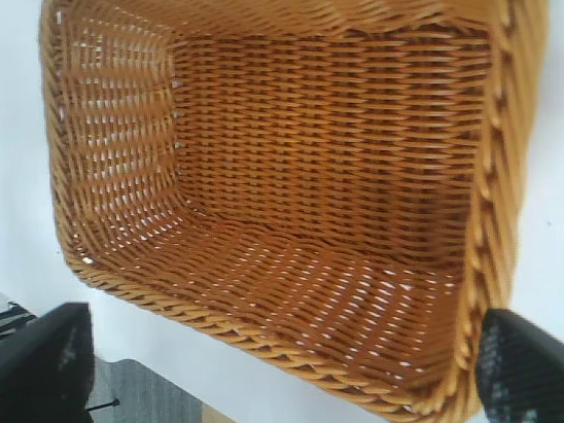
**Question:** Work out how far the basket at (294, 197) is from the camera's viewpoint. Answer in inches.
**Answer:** 13 in

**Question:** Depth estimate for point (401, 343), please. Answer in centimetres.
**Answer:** 24 cm

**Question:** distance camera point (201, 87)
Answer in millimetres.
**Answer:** 355 mm

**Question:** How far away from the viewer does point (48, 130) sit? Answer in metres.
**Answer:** 0.33 m

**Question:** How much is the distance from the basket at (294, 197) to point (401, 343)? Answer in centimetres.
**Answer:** 12 cm

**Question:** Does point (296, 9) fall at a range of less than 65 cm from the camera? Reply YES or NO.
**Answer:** YES

